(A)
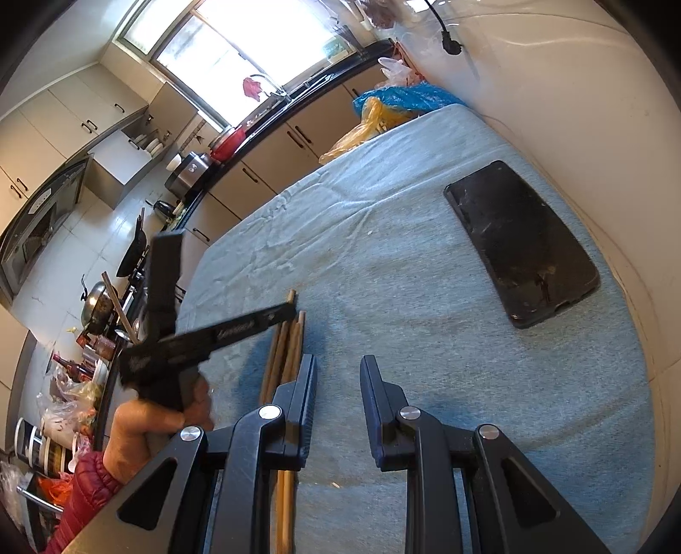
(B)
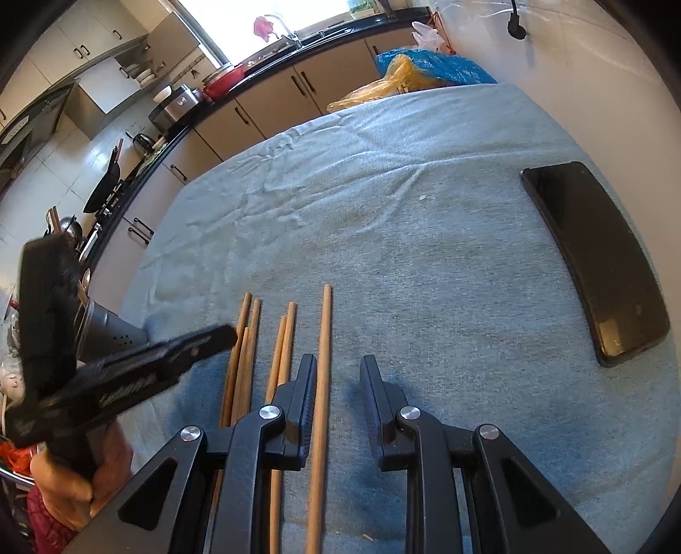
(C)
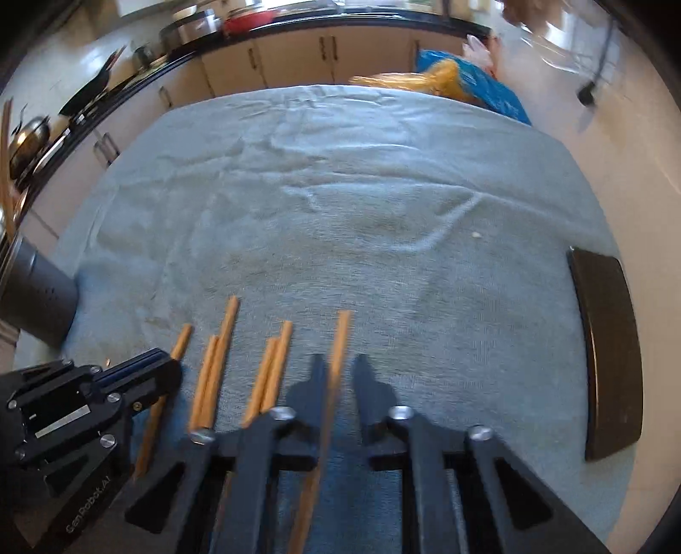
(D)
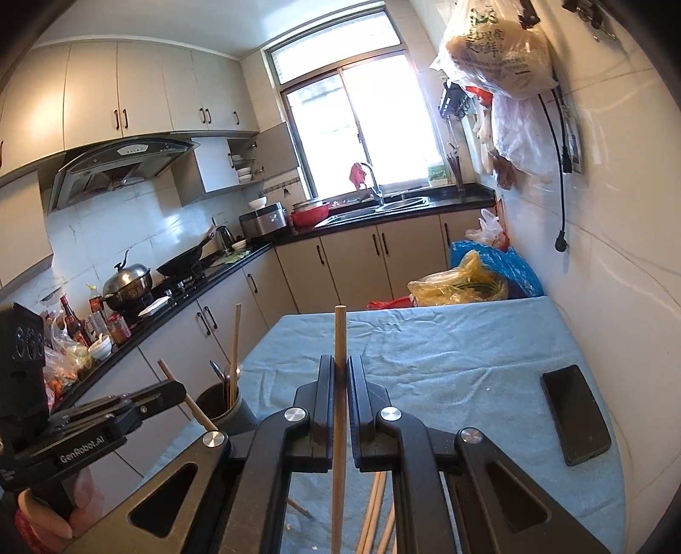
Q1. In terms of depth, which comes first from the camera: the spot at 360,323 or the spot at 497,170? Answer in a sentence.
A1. It's the spot at 360,323.

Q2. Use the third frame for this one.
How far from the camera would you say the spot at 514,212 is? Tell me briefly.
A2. Estimated at 164 millimeters.

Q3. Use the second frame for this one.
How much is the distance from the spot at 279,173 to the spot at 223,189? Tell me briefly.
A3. Approximately 125 millimeters.

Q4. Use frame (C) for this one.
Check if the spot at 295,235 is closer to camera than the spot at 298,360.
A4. Nope

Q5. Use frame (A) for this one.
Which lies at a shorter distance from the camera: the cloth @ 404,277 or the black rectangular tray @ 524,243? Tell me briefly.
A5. Closer: the black rectangular tray

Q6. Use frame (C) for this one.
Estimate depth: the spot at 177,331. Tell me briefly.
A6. 142 millimeters, roughly.

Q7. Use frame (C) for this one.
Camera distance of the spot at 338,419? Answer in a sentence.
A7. I'd say 117 millimeters.

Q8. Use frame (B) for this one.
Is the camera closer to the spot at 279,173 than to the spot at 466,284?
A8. Nope

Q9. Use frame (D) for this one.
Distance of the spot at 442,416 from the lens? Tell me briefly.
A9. 315 millimeters.

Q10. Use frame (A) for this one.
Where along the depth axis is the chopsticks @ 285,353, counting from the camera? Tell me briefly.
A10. Depth: 252 millimeters.

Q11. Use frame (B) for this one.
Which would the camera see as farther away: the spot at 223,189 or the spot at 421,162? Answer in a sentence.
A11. The farther one is the spot at 223,189.

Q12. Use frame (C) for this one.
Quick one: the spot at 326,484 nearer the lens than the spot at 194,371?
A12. Yep

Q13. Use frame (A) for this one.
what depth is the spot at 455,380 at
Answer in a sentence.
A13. That's 150 millimeters.

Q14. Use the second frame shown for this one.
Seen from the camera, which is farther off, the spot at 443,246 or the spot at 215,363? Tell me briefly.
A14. The spot at 215,363, by depth.

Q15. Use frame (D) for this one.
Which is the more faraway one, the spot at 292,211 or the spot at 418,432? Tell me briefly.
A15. Farther: the spot at 292,211

